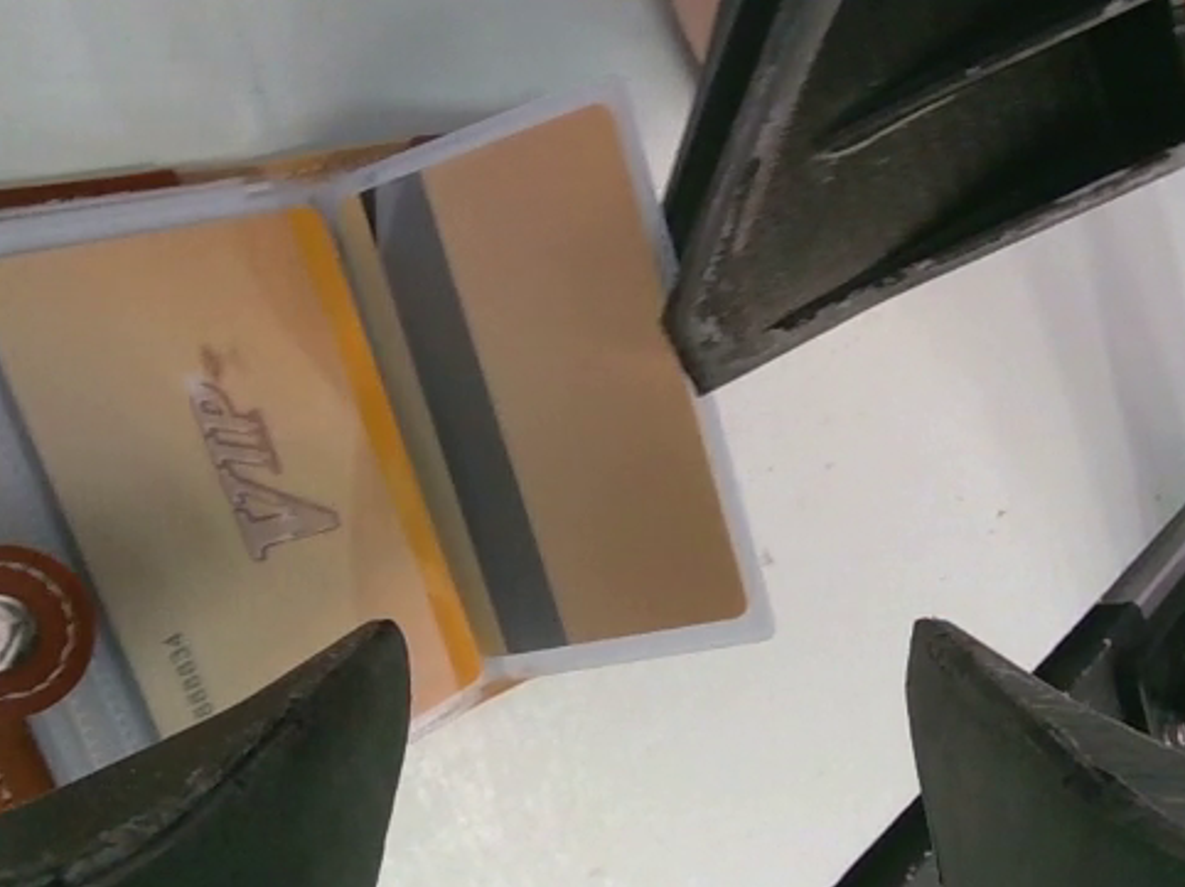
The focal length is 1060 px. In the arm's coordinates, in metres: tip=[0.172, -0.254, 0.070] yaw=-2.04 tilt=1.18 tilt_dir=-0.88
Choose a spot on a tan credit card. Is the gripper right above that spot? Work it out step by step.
Tan credit card: at (180, 347)
Spot straight below the gripper: (449, 646)
Gap right in the picture ≈ -0.050 m
Gap up in the picture ≈ 0.044 m
Picture right, in the arm's axes = (cos(yaw), sin(yaw)) = (cos(-2.04), sin(-2.04)) = (-0.452, -0.892)
Picture up, in the arm's axes = (-sin(yaw), cos(yaw)) = (0.892, -0.452)
Move = gap right × picture right + gap up × picture up = -0.050 × (-0.452, -0.892) + 0.044 × (0.892, -0.452) = (0.062, 0.025) m
New position = tip + move = (0.172, -0.254) + (0.062, 0.025) = (0.234, -0.229) m
Length of the move = √(0.062² + 0.025²) = 0.067 m
Lined up (within 0.02 m)? 0.067 ≥ 0.02, so no
